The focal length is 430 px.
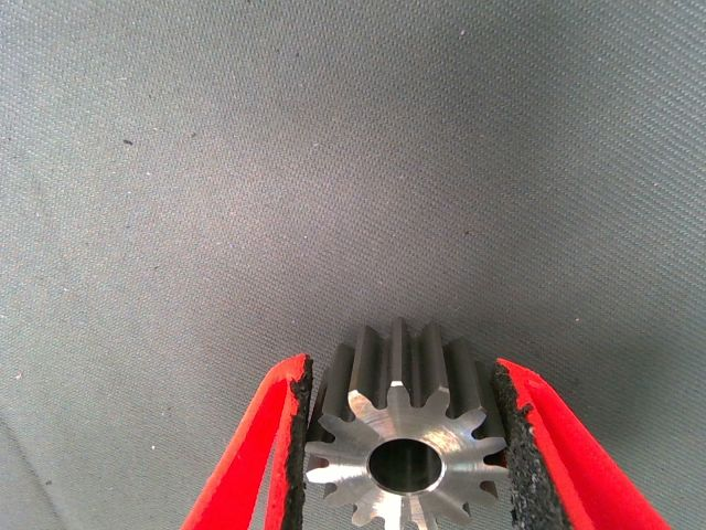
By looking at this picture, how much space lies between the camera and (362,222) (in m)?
0.090

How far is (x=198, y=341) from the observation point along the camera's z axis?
0.105 metres

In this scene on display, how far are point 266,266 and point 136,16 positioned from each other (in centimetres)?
5.3

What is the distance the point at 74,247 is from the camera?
0.322 feet

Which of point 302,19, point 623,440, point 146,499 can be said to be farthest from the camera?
point 146,499

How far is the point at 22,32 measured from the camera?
3.19 inches

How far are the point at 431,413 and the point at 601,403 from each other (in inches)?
2.03

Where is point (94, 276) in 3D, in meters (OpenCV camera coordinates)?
(-0.063, 0.002, 0.101)

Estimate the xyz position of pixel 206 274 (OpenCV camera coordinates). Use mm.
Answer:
(-35, 1, 98)

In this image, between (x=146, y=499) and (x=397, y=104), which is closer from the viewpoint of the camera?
(x=397, y=104)

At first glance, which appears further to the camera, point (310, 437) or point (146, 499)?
point (146, 499)

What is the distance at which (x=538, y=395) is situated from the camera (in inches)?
3.10

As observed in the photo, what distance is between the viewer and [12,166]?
0.092 m

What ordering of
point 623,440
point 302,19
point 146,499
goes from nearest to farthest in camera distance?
point 302,19, point 623,440, point 146,499

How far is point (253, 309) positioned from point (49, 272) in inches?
1.97

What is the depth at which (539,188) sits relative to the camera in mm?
84

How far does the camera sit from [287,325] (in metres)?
0.101

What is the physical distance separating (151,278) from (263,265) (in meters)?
0.027

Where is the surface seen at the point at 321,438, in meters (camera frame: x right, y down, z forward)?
(-0.008, 0.033, 0.083)

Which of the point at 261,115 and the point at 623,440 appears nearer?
the point at 261,115

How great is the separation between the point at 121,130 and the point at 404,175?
0.058 metres

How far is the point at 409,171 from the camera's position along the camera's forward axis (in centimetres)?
8.5
